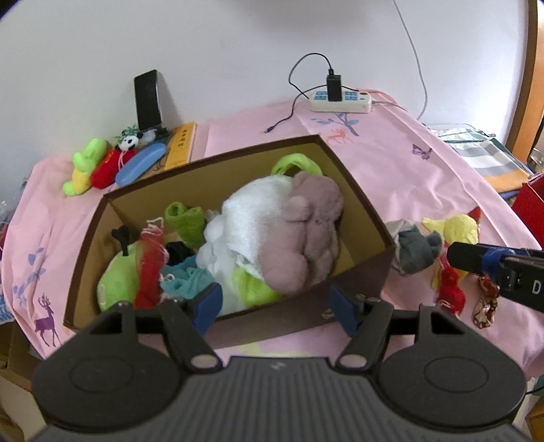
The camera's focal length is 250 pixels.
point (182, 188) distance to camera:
329 mm.
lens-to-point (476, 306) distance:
225 mm.
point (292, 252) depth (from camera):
227 mm.
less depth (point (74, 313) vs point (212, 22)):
Point (74, 313).
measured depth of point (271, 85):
636 mm.
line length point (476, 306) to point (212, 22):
777 mm.
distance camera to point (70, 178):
547 mm.
